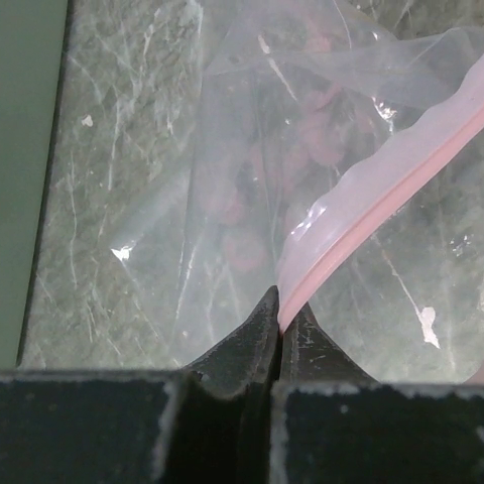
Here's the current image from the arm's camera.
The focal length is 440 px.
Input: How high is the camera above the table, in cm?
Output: 34.9 cm
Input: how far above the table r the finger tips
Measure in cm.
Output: 20.7 cm
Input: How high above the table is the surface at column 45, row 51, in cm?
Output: 2.8 cm
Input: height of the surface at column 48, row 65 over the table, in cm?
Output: 2.3 cm
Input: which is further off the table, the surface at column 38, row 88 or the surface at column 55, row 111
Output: The surface at column 38, row 88
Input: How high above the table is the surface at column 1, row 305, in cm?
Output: 3.8 cm
